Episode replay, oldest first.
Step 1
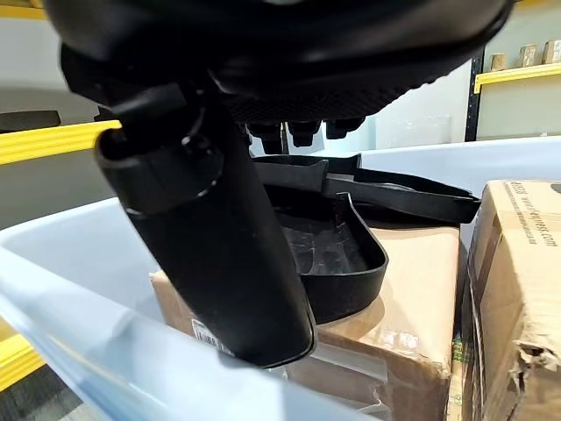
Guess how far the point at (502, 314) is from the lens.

0.125 m.

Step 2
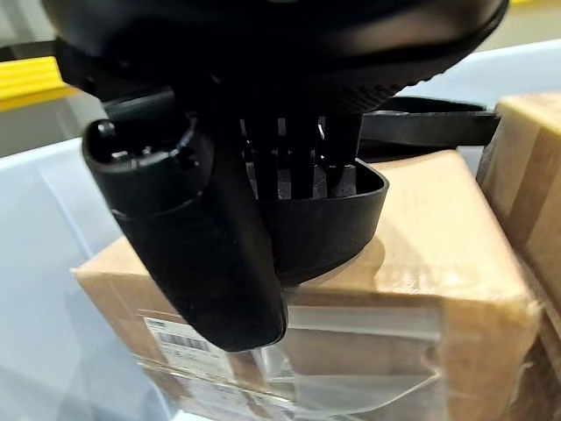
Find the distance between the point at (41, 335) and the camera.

0.188 m.

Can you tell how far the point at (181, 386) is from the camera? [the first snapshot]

0.082 m.

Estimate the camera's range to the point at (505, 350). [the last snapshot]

0.111 m.

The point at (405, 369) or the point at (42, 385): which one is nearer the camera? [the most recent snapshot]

The point at (405, 369).

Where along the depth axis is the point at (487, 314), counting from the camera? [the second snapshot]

0.103 m.

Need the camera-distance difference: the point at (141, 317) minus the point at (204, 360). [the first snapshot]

0.021 m.

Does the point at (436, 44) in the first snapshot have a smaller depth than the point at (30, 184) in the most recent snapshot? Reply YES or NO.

YES.

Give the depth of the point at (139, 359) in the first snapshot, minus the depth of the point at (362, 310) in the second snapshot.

-0.021 m.

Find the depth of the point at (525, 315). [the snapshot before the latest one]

0.099 m.

